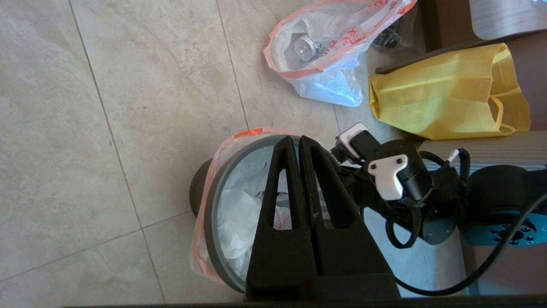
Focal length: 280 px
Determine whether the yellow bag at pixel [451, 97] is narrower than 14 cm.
no
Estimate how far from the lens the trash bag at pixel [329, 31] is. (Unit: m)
About 0.697 m from the camera.
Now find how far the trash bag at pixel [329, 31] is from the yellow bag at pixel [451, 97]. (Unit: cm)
Around 38.2 cm, point to point.
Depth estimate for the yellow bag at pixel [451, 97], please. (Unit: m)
That's 0.754 m.
